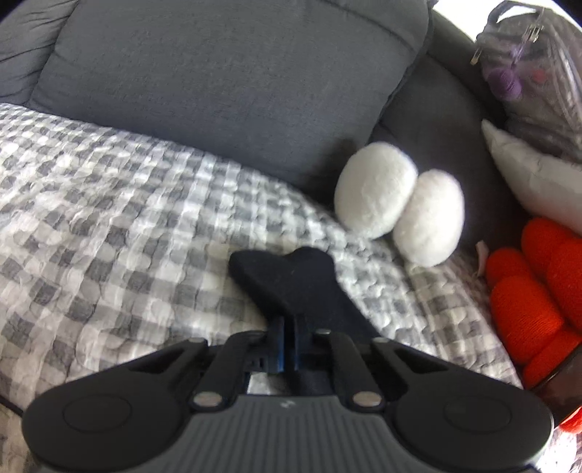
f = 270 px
1. Let me know the depth of the spot at pixel (455, 122). Answer in mm. Reply in plain English.
Estimated at 336 mm.
2. Depth-wise, which is further back, the spot at pixel (436, 266) or the checked quilt located at (108, 203)? Reply in plain English.
My answer is the spot at pixel (436, 266).
3. The spot at pixel (331, 245) from the checked quilt located at (108, 203), distance in mm? Reply in plain English.
About 216 mm, straight-line.
4. What's the depth of the spot at pixel (331, 245) in this frame in mm? Reply in plain English.
Around 278 mm.
5. Does the spot at pixel (352, 233) lie beyond 380 mm of the camera?
No
6. What depth does the camera see the spot at pixel (468, 332) at in mm? Reply in plain English.
Its depth is about 226 mm.
